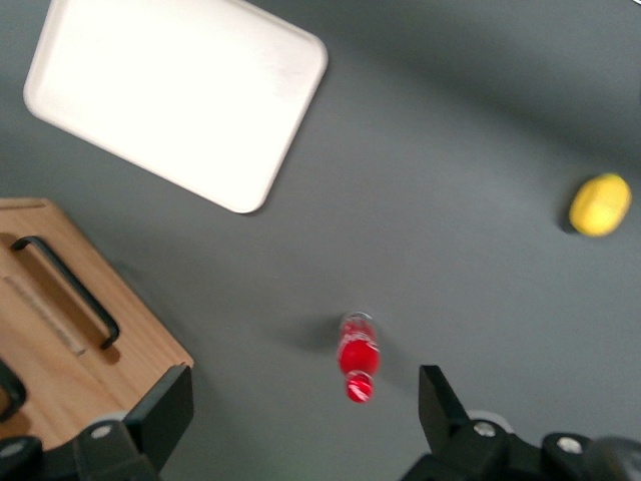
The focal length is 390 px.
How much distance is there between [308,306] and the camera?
59.3cm

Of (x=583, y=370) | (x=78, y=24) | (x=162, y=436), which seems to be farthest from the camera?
(x=583, y=370)

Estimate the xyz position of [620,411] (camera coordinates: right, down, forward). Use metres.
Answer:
(0.461, 0.266, 0.597)

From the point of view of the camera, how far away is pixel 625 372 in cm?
58.7

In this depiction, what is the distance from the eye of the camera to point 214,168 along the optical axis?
566mm

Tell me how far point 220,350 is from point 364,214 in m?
0.310

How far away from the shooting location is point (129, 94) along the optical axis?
0.556 metres

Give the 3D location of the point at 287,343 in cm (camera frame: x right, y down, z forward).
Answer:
(-5.8, 16.0, 60.4)

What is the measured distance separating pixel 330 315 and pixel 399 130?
0.955ft

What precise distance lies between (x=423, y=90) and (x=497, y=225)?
221 mm

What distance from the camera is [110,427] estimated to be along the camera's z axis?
10.0 centimetres

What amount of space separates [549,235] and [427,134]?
233 mm

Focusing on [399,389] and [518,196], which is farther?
[399,389]

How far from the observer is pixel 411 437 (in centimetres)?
61.9

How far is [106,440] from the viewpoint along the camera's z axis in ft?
0.310

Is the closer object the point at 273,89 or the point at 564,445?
the point at 564,445

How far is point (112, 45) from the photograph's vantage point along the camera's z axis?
0.547m
